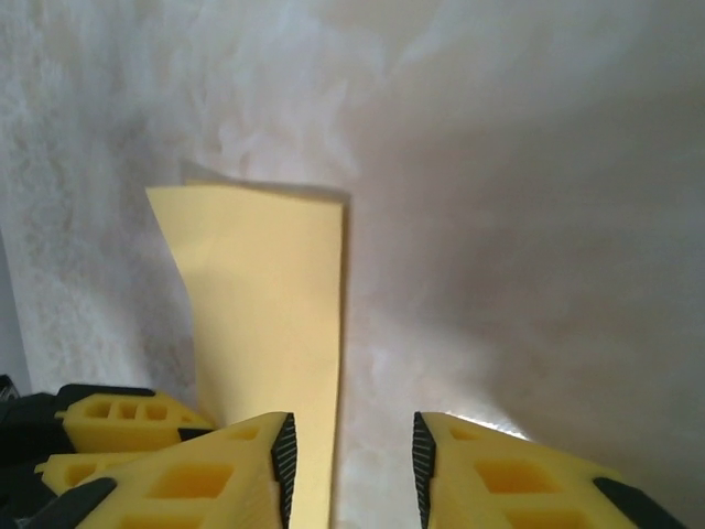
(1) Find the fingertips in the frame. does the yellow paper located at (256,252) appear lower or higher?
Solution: Higher.
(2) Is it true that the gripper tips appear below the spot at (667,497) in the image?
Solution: No.
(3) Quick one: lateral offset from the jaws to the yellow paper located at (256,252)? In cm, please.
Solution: Left by 3.5 centimeters.
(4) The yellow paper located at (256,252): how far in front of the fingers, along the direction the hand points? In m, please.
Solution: 0.074 meters.
